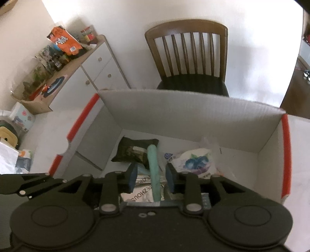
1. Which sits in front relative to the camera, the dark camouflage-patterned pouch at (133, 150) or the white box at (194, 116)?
The white box.
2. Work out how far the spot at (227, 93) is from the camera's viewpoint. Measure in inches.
Approx. 27.3 in.
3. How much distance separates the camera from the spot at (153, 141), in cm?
Approx. 24.7 cm.
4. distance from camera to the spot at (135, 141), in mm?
Approx. 243 mm.
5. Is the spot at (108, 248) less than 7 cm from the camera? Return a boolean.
True
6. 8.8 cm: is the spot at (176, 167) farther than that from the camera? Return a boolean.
True
